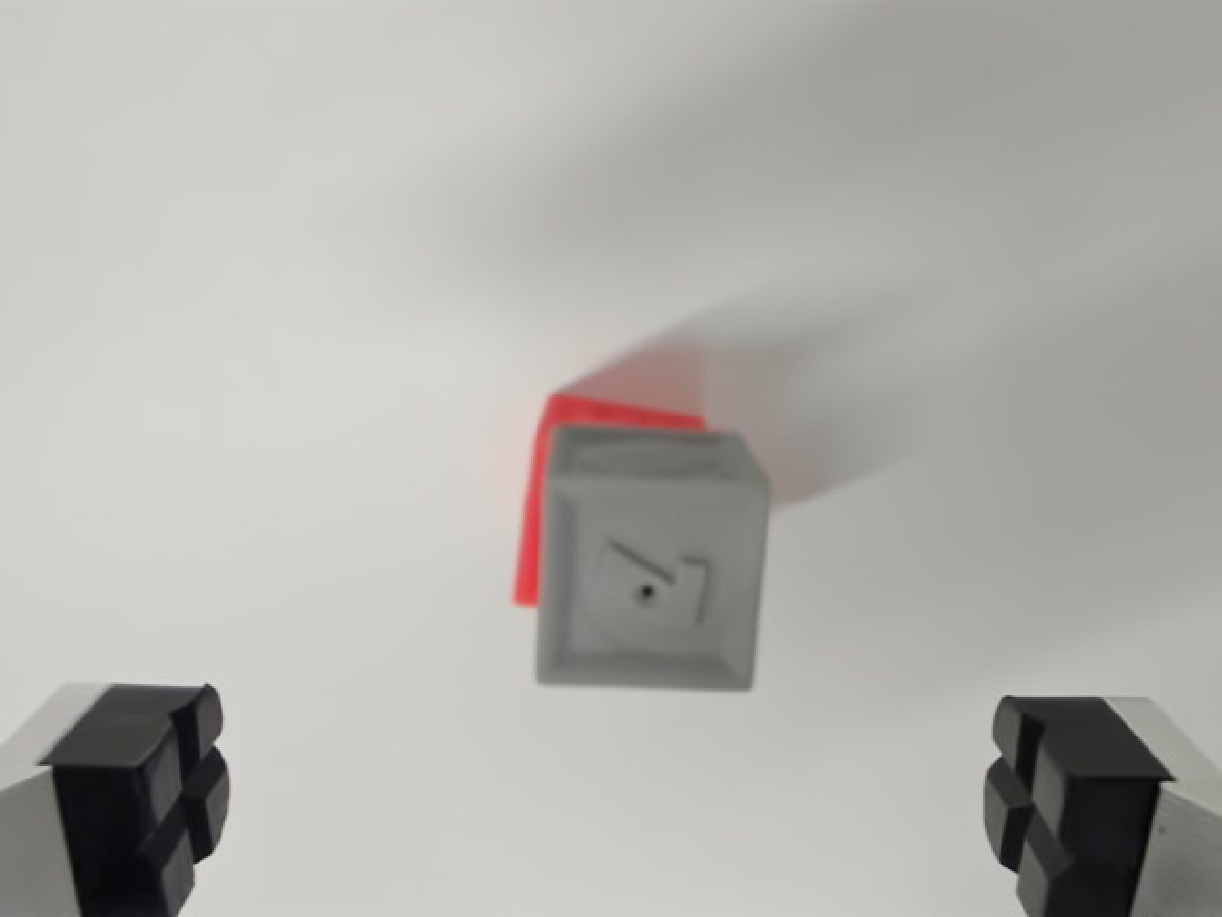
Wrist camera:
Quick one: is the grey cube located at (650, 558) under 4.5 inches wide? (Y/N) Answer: Y
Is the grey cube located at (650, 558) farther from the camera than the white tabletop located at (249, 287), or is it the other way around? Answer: the white tabletop
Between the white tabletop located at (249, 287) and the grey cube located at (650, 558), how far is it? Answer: around 174 millimeters
